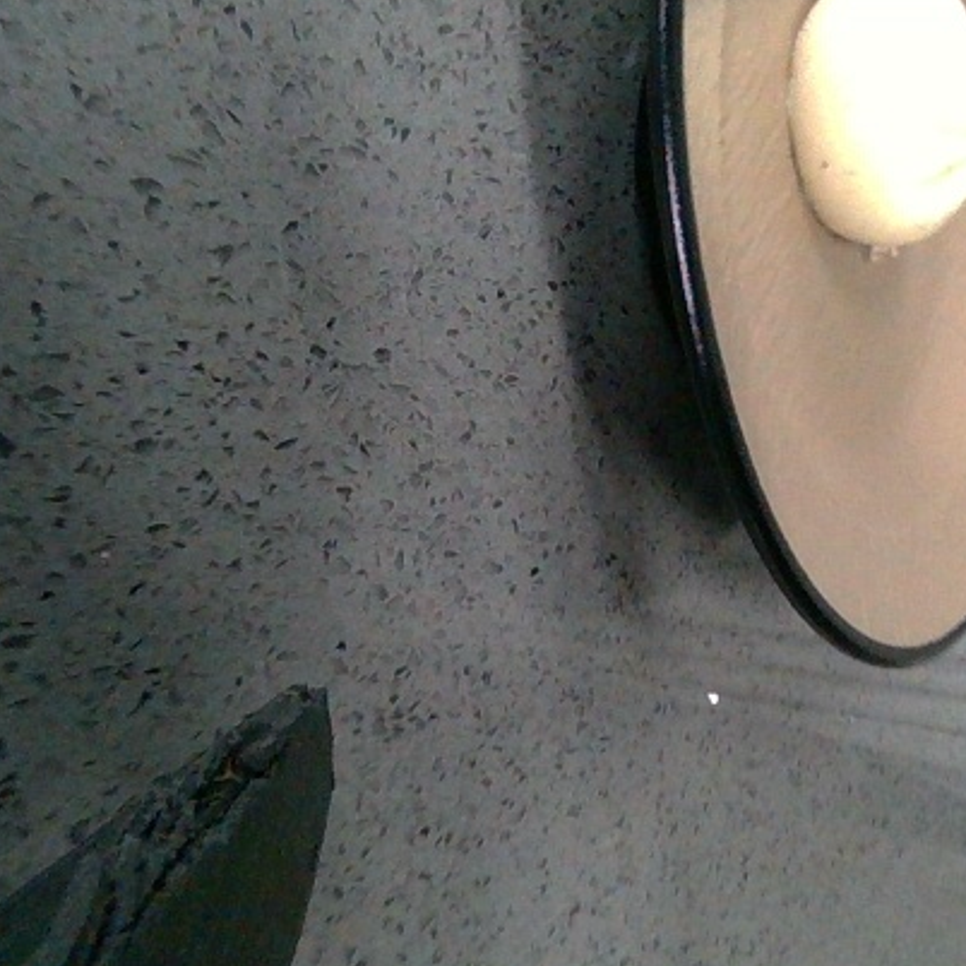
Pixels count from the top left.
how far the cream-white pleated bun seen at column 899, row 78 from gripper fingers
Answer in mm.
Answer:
147
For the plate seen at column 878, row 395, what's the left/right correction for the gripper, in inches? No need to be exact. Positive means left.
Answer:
-2
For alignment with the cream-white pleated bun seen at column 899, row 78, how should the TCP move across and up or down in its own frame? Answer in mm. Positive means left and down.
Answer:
[-46, -48]
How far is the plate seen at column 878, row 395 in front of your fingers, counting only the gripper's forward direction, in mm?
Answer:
154
